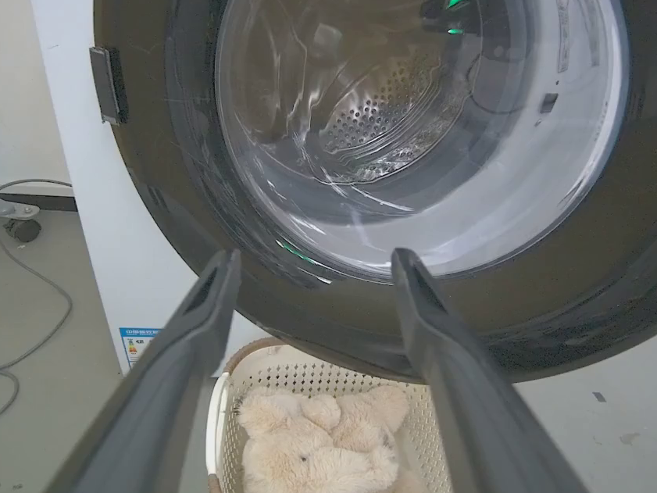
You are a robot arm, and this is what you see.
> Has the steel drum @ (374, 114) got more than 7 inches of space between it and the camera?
yes
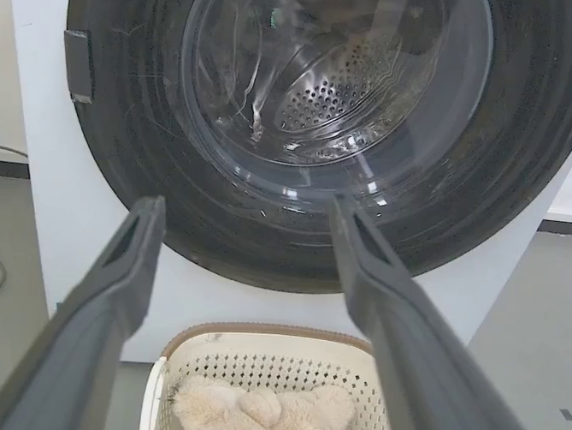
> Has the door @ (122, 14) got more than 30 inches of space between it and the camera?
no
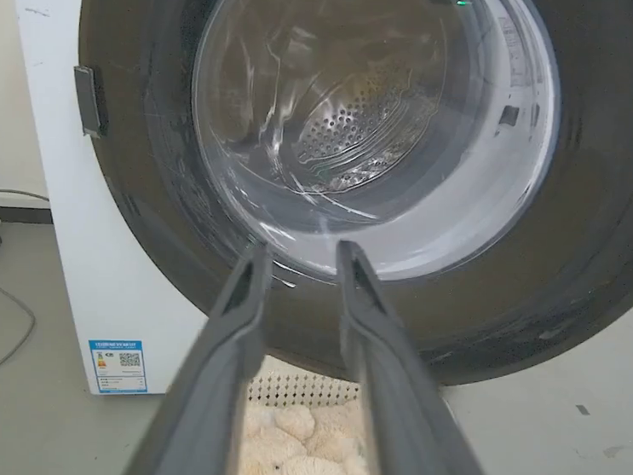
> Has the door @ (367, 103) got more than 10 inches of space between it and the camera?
yes
